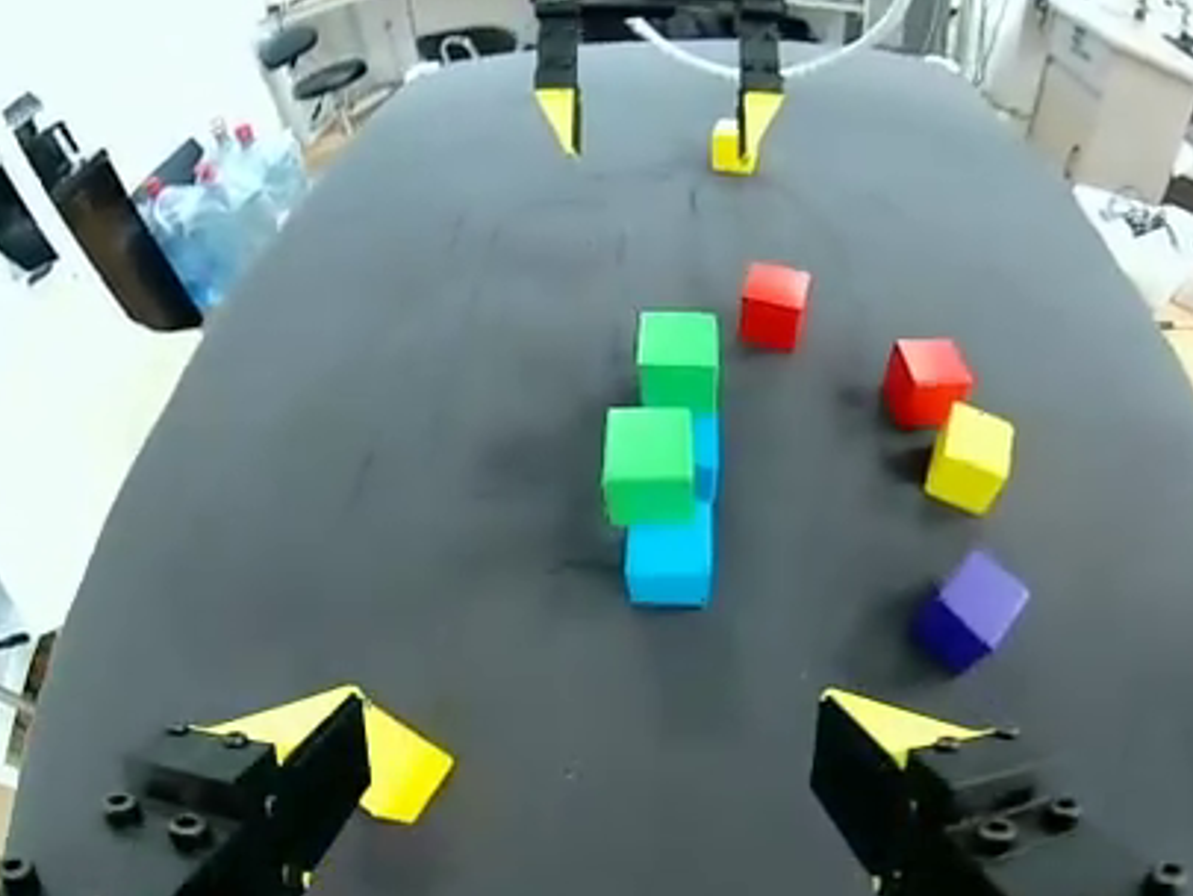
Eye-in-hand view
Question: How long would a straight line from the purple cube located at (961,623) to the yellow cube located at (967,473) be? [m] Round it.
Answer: Around 0.07 m.

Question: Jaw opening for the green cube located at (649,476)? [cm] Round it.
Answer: I'd estimate 3 cm.

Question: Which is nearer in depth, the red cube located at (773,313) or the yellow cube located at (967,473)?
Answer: The yellow cube is closest.

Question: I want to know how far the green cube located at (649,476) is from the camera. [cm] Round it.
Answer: 20 cm from the camera.

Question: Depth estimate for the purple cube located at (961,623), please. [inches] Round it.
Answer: It's 7 in away.

